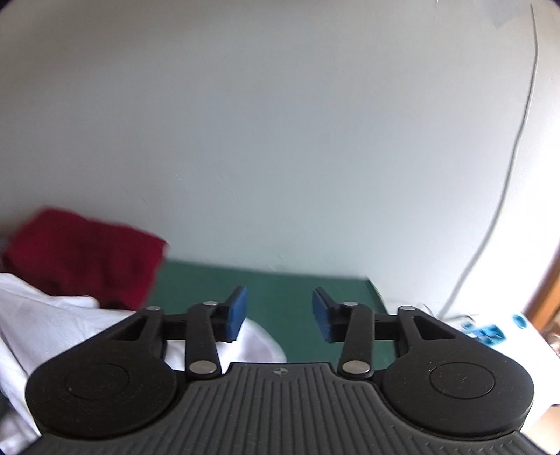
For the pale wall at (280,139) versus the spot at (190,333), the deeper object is the pale wall at (280,139).
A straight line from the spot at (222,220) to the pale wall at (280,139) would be 7.1 inches long.
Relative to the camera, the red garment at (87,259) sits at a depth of 12.5 inches.
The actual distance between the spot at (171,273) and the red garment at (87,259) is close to 6.8 inches.
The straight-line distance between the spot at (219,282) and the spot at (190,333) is 16.1 inches.
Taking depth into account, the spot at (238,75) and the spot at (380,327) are 16.6 inches apart.
